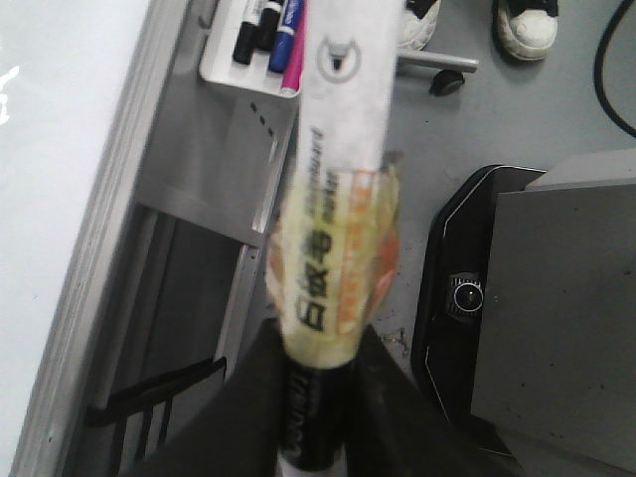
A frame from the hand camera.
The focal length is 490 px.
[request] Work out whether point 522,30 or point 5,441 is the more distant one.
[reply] point 522,30
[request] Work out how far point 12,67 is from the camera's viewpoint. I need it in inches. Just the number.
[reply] 8.3
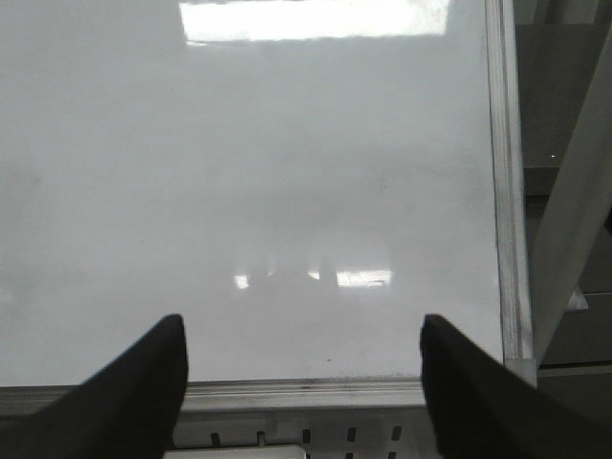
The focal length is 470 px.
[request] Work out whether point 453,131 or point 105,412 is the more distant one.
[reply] point 453,131
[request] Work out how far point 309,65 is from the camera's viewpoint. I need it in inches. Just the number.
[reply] 12.7
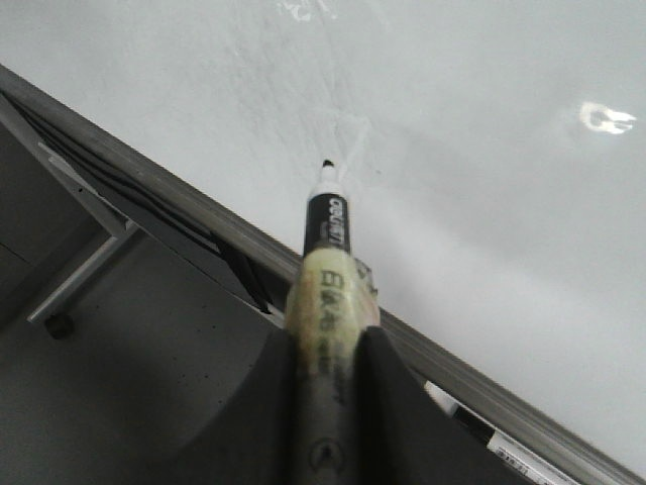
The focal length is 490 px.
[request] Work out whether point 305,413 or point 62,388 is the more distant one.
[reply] point 62,388
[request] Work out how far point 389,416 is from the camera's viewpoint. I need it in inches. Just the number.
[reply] 3.1
